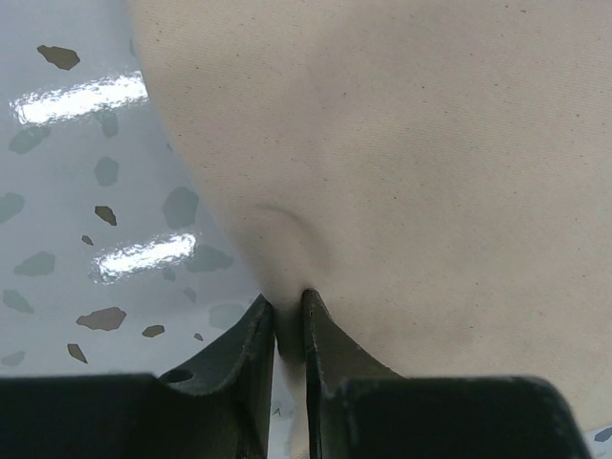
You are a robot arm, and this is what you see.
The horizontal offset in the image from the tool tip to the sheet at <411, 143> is 4.7 cm right.
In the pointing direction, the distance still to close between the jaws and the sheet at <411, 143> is 4.1 cm.
